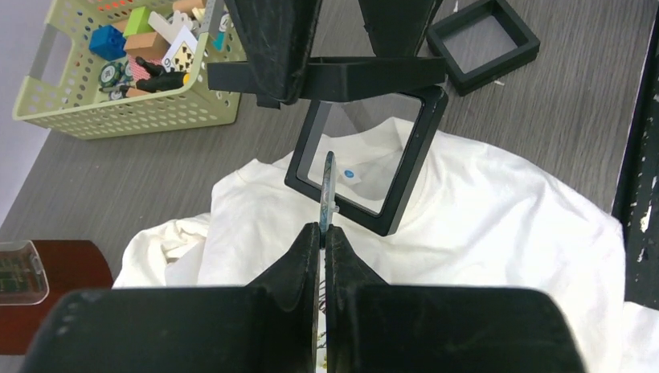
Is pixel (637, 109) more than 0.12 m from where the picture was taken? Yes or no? Yes.
